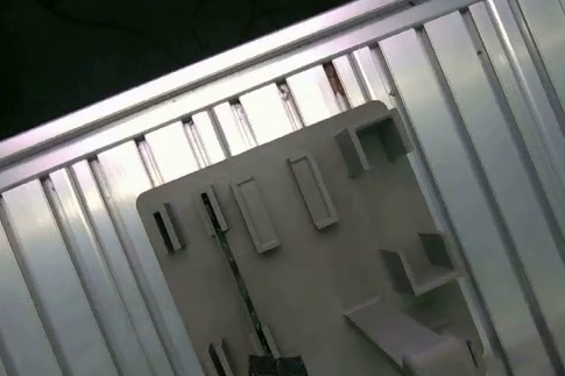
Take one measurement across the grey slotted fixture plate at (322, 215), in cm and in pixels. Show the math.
Actual size ≈ 20.0 cm
Edge pixels: (192, 341), (447, 239)
Size in the image = √((447 - 192)² + (341 - 239)²) = 275 px
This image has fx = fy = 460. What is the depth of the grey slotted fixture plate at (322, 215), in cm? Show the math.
Distance from the camera = focal length × actual size / size in the image = 460 × 20.0 / 275 = 33.5 cm
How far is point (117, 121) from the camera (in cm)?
36.6
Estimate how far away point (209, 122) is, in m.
0.362
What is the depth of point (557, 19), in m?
0.367
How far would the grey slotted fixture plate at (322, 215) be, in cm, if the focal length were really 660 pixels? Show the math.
Distance from the camera = focal length × actual size / size in the image = 660 × 20.0 / 275 = 48.0 cm
